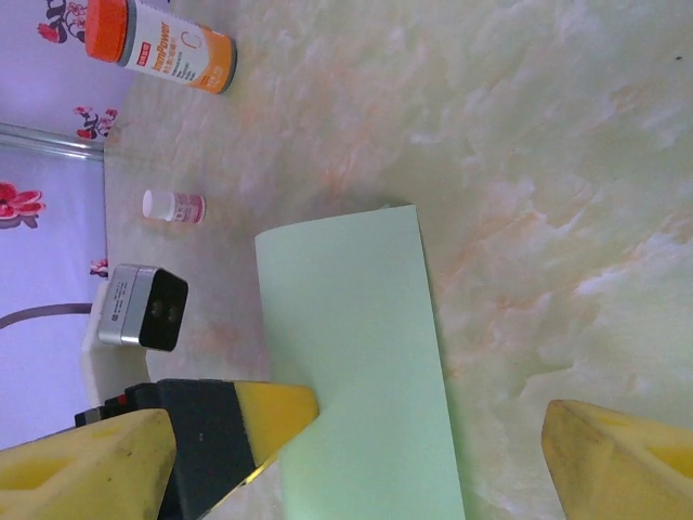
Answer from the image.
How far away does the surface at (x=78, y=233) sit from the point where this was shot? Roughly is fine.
767mm
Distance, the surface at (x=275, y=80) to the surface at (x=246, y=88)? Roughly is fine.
49mm
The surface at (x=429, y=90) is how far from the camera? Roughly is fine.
212mm
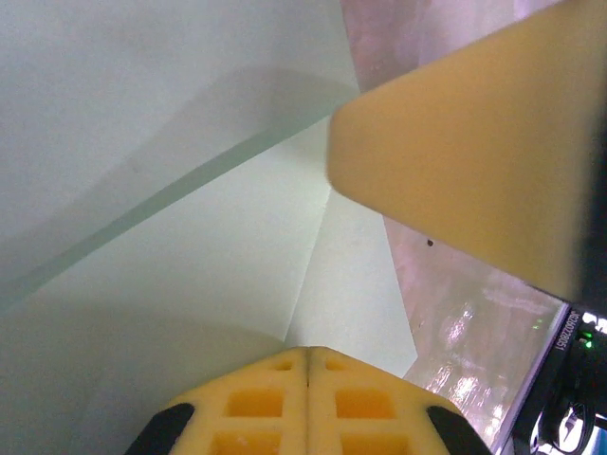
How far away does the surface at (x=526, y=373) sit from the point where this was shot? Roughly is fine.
247mm
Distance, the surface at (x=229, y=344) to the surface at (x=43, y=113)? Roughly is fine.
55mm
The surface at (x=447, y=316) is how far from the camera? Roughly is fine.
150mm
